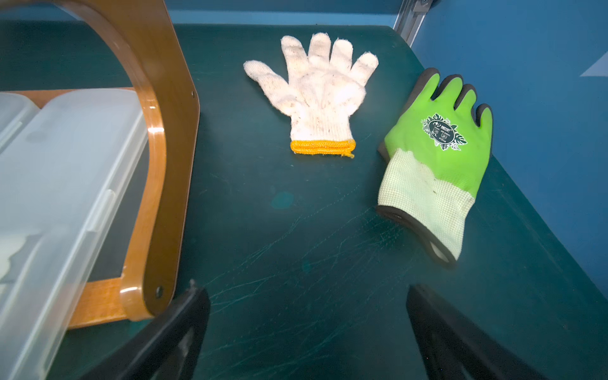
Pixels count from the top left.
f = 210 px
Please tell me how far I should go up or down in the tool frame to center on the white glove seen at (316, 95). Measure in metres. 0.064 metres up.
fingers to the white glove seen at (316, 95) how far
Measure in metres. 0.223 metres.
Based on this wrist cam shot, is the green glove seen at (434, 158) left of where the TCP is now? No.
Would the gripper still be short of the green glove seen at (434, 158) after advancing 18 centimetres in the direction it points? No.
